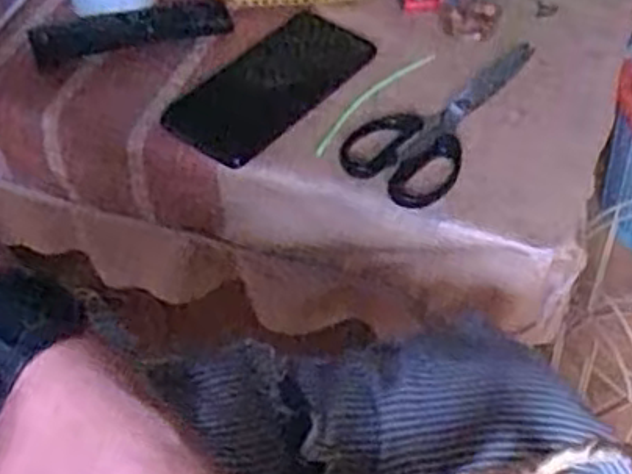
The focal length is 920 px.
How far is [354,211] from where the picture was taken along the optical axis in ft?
2.02

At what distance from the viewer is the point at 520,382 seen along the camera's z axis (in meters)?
0.47

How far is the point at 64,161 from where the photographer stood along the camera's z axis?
0.69 m

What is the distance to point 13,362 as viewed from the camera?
318 mm

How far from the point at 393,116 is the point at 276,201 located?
0.11 metres

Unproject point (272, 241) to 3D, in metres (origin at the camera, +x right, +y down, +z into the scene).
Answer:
(-0.031, 0.003, 0.670)

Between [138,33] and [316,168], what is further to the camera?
[138,33]

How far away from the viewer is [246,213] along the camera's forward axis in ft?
2.16

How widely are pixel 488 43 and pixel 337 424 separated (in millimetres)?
372

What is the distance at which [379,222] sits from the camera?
0.61 meters

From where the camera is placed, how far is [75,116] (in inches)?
26.11

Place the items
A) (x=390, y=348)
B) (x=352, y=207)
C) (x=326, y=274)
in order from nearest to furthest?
(x=390, y=348) → (x=352, y=207) → (x=326, y=274)

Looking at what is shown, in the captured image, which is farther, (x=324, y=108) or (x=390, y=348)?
(x=324, y=108)

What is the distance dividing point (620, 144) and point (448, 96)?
0.40m

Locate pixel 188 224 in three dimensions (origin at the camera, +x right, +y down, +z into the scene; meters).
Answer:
(-0.095, -0.009, 0.692)

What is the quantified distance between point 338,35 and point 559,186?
0.22 metres

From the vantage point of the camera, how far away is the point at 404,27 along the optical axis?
0.73 meters

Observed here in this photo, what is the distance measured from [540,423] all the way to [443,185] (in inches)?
8.08

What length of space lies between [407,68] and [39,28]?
27.5cm

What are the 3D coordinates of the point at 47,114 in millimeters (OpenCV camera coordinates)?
(-192, -87, 669)

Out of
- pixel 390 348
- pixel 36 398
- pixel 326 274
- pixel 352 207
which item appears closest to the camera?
pixel 36 398

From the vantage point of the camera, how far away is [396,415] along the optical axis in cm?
45.3

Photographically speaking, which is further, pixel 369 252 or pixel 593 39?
pixel 593 39
